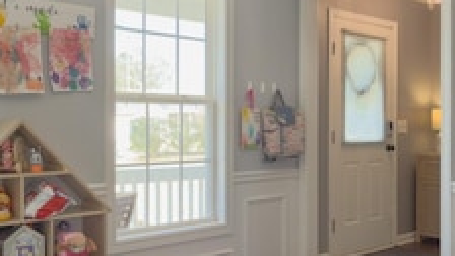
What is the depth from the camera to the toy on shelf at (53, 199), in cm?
236.1
